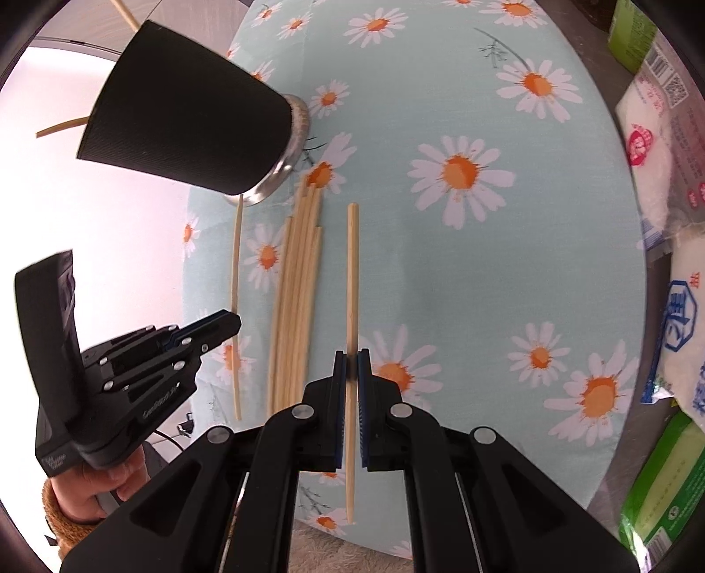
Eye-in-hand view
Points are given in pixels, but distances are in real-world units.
(1) Any idea how far the spot at (x=325, y=370) is from the spot at (x=483, y=158)? Roughly is fine. Reply in plain English.
Solution: About 17 cm apart.
(2) Depth to the spot at (x=552, y=255), please. Roughly is fine. Reply in plain English.
Solution: It's about 12 cm away.
(3) With the spot at (x=483, y=158) as zero, what's the depth of the spot at (x=361, y=217)? Roughly is fine. Reply in plain English.
Solution: That's about 4 cm.
(4) So how far away from us is the spot at (x=458, y=364) in this picture? Roughly is fine. Reply in plain English.
Solution: 14 cm.
